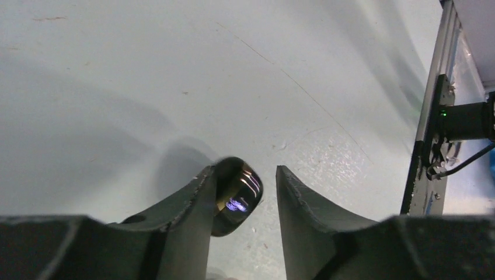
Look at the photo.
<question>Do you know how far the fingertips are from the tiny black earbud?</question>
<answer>Around 2.2 cm</answer>
